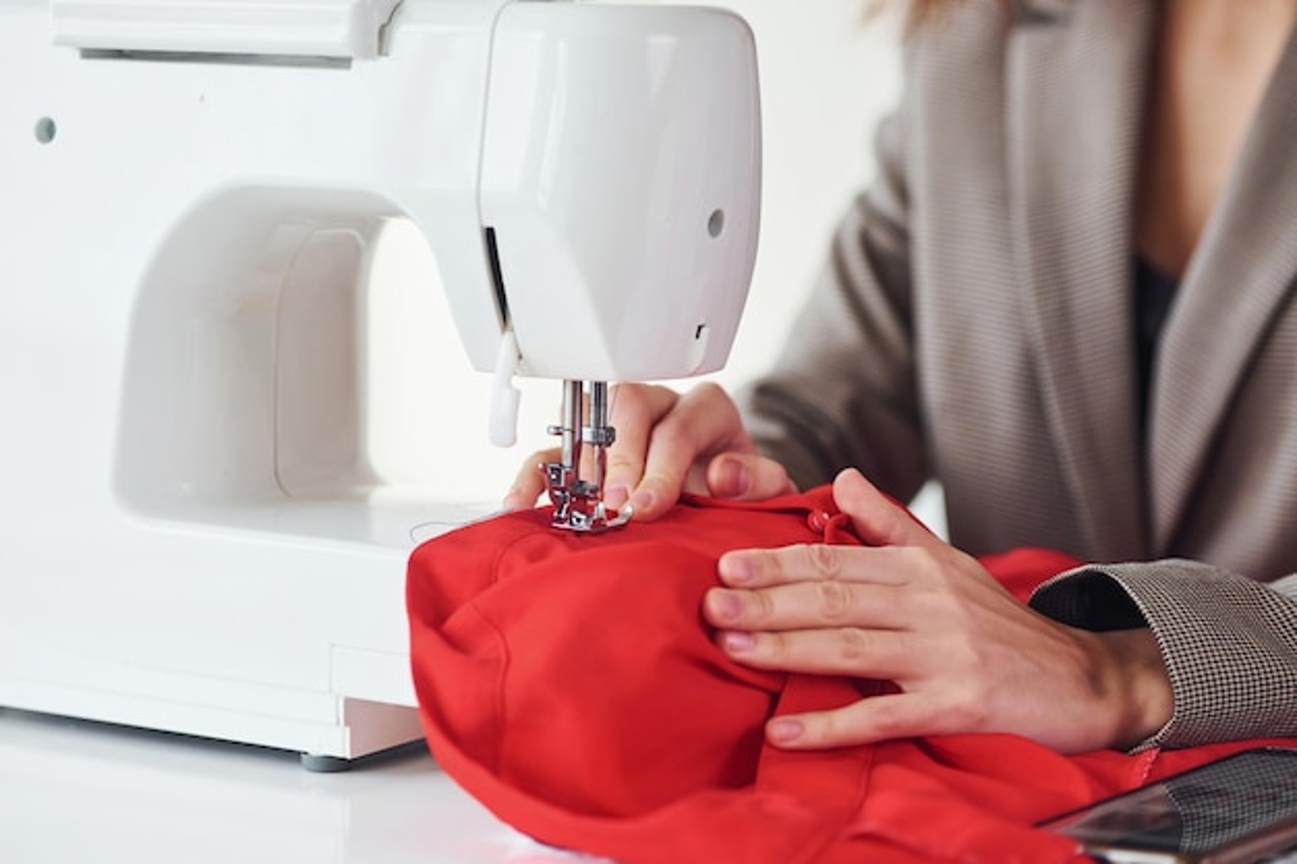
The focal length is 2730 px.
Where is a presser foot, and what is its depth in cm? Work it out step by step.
Location: (581, 506)
Opposite edges: (545, 473), (620, 527)
Apparent size = √((620 - 545)² + (527 - 473)²) = 92 px
Real size ≈ 3.0 cm
Depth = focal length · real size / apparent size = 2730 · 3.0 / 92 = 89.0 cm
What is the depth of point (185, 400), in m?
0.966
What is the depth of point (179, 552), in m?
0.932
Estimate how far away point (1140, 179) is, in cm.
131.7
